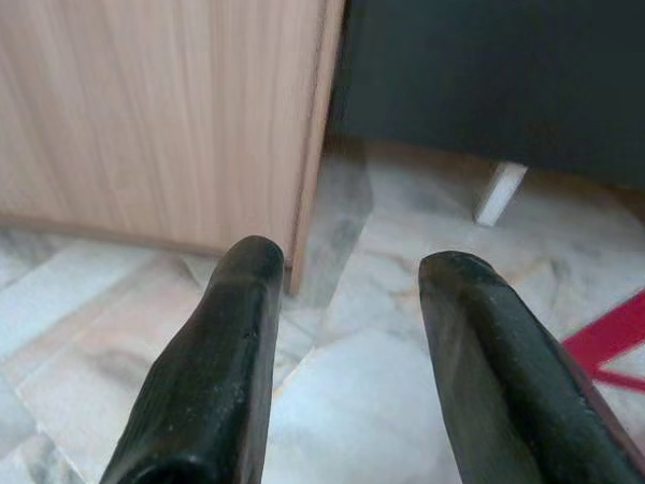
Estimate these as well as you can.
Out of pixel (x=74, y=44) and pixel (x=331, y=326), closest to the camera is pixel (x=74, y=44).
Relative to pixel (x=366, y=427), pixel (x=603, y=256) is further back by 300 mm.
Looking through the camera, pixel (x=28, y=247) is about 718 mm away.
